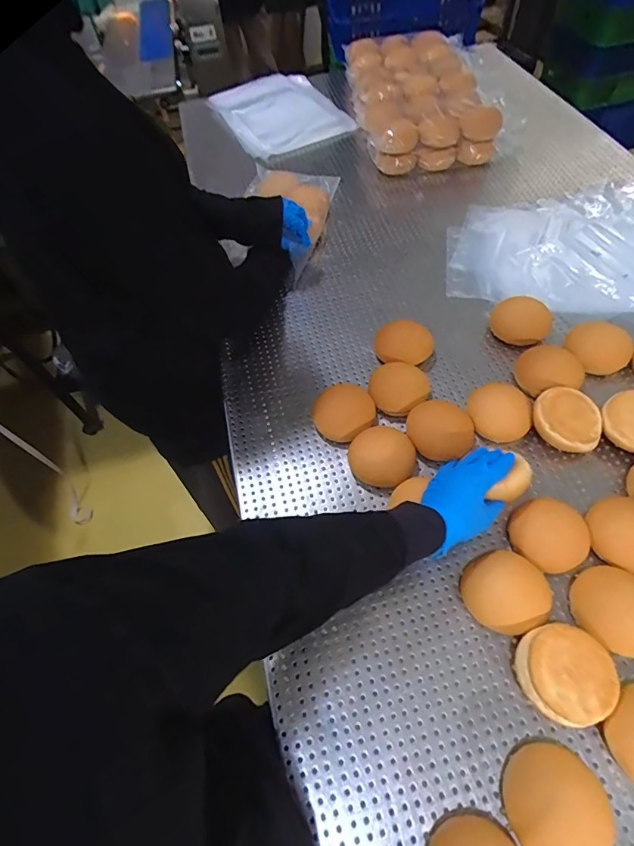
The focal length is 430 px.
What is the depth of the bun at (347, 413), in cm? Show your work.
Edges: (311, 413), (376, 413)
True size ~ 10.7 cm
Size in pixels = 376 - 311 = 65 px
Depth = focal length * true size / size in pixels = 430 * 10.7 / 65 = 70.8 cm
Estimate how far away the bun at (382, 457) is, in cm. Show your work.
Edges: (347, 457), (416, 457)
True size ~ 10.5 cm
Size in pixels = 416 - 347 = 69 px
Depth = focal length * true size / size in pixels = 430 * 10.5 / 69 = 65.4 cm
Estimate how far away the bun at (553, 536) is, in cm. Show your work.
Edges: (507, 536), (590, 536)
True size ~ 11.0 cm
Size in pixels = 590 - 507 = 83 px
Depth = focal length * true size / size in pixels = 430 * 11.0 / 83 = 57.0 cm
